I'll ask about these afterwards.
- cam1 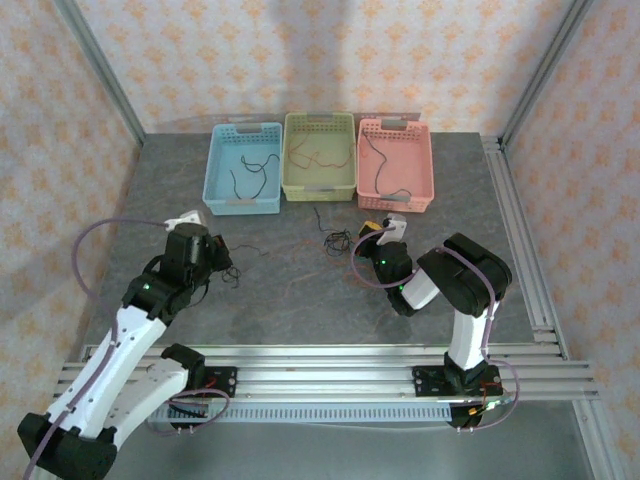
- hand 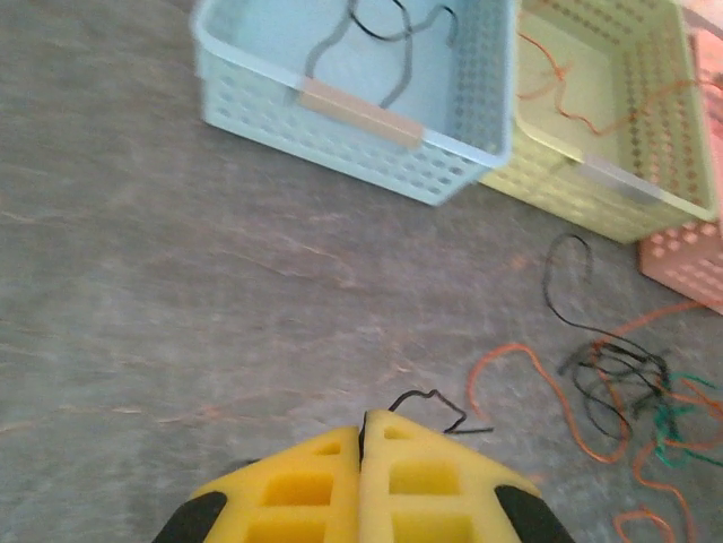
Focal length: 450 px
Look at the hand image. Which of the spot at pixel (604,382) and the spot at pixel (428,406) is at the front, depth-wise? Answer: the spot at pixel (428,406)
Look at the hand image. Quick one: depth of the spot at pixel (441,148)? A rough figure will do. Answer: 0.28 m
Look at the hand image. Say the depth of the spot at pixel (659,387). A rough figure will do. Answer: 0.39 m
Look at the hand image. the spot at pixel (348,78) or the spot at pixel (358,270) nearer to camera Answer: the spot at pixel (358,270)
